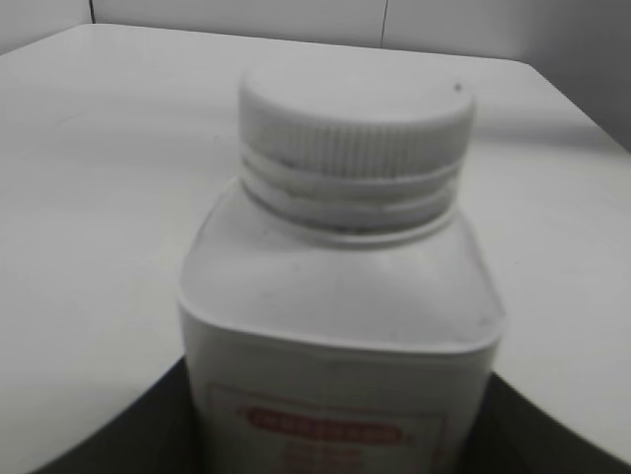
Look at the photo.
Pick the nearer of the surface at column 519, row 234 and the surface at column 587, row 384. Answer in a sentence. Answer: Comparing the surface at column 519, row 234 with the surface at column 587, row 384, the nearer to the camera is the surface at column 587, row 384.
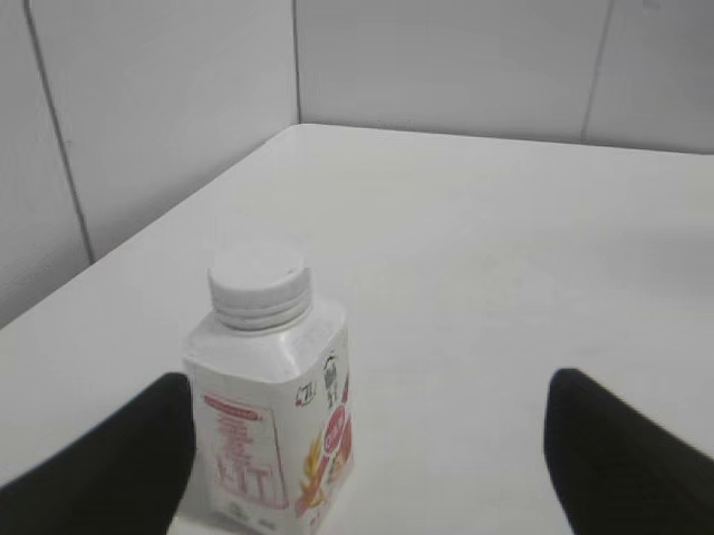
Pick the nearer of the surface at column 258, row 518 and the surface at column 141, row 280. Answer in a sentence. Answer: Comparing the surface at column 258, row 518 with the surface at column 141, row 280, the nearer to the camera is the surface at column 258, row 518.
